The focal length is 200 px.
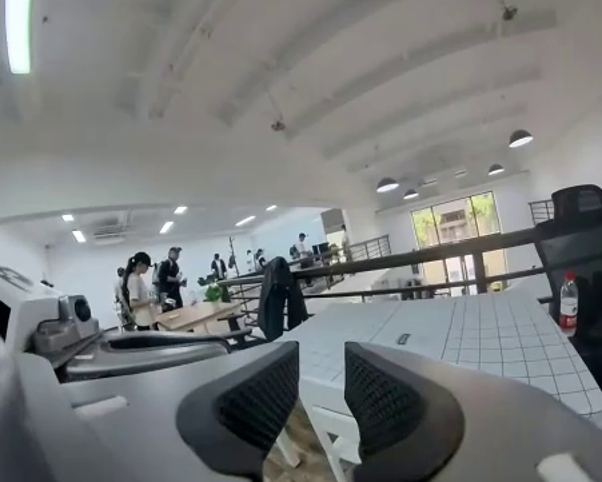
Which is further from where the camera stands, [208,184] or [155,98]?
[208,184]

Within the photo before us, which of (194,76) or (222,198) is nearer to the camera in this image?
(194,76)

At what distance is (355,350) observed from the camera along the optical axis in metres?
0.089

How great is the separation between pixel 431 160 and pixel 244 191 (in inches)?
194.60

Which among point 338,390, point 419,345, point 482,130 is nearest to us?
point 338,390

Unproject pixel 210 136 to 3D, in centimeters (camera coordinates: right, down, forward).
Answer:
(-144.3, -161.8, 285.7)

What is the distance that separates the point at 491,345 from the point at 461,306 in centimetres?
35.3

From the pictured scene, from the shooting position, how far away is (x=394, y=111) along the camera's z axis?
328.8cm

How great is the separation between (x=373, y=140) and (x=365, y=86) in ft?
5.165

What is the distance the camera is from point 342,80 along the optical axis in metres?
2.583

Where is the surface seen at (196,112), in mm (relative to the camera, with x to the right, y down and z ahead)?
(-1562, -1869, 2542)

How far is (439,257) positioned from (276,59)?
2.808 m

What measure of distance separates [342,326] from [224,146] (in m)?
3.204

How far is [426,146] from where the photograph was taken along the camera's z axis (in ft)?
14.084

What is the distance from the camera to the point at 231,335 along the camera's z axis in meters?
1.285

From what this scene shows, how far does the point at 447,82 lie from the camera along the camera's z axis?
2.412 meters

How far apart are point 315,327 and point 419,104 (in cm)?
430.6

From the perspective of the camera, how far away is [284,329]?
1515 millimetres

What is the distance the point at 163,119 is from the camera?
2.315 meters

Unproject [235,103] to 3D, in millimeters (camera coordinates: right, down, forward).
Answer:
(-1005, -2031, 2623)

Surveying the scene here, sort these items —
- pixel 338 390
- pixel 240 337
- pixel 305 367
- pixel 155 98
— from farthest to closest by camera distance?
pixel 155 98 → pixel 240 337 → pixel 305 367 → pixel 338 390

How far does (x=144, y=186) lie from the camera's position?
7.040 ft

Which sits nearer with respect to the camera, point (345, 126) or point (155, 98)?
point (155, 98)
